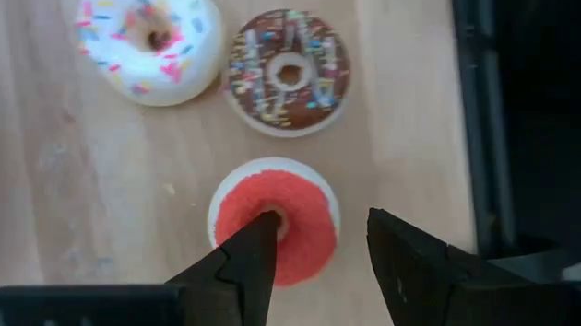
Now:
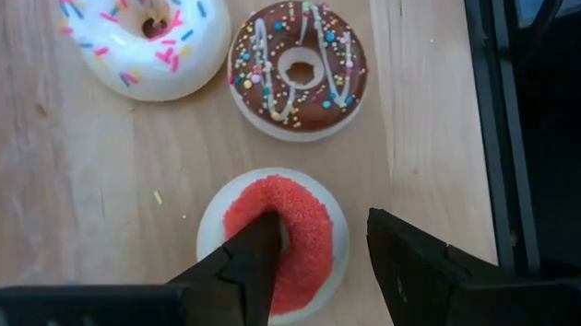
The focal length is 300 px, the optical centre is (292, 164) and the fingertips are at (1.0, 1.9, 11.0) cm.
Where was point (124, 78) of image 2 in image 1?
[135, 89]
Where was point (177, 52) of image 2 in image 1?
[178, 66]
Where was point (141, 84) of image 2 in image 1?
[150, 93]
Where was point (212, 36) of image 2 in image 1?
[208, 49]
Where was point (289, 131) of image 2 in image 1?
[280, 129]
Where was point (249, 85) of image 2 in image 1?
[242, 91]
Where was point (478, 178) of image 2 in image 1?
[458, 163]
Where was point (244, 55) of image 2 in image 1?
[238, 64]
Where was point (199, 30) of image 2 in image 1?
[197, 45]
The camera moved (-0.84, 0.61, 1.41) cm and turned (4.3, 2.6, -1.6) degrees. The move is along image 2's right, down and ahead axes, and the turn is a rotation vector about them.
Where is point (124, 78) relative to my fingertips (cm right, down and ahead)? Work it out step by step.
Same point in image 1: (135, 89)
Lens distortion: small
Without the rotation = (135, 89) rotated by (-4.3, -2.6, 1.6) degrees = (122, 106)
Disparity in y = 106 - 78 = 28 px
Pixels from centre = 106 - 164 = -58 px
Depth = (focal length * move down - pixels from centre * move ahead) / disparity = (300 * 0.61 - (-58) * 1.41) / 28 = (183 - (-81.78)) / 28 = 264.78 / 28 = 9.5 cm
Right of the camera = (x - centre x) * depth / focal length = (124 - 292) * 9.5 / 300 = -5.3 cm
Down from the camera = (y - centre y) * depth / focal length = (78 - 164) * 9.5 / 300 = -2.7 cm
From the fingertips = (right, down, depth) - fingertips = (-5.3, -2.7, 9.5) - (1.0, 1.9, 11.0) = (-6.3, -4.6, -1.5) cm
Between the fingers? no
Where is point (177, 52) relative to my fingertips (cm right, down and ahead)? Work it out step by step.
Same point in image 1: (178, 66)
Lens distortion: small
Without the rotation = (178, 66) rotated by (-4.3, -2.6, 1.6) degrees = (167, 86)
Disparity in y = 86 - 52 = 34 px
Pixels from centre = 86 - 164 = -78 px
Depth = (focal length * move down - pixels from centre * move ahead) / disparity = (300 * 0.61 - (-78) * 1.41) / 34 = (183 - (-109.98)) / 34 = 292.98 / 34 = 8.6 cm
Right of the camera = (x - centre x) * depth / focal length = (177 - 292) * 8.6 / 300 = -3.3 cm
Down from the camera = (y - centre y) * depth / focal length = (52 - 164) * 8.6 / 300 = -3.2 cm
From the fingertips = (right, down, depth) - fingertips = (-3.3, -3.2, 8.6) - (1.0, 1.9, 11.0) = (-4.3, -5.1, -2.4) cm
Between the fingers? no
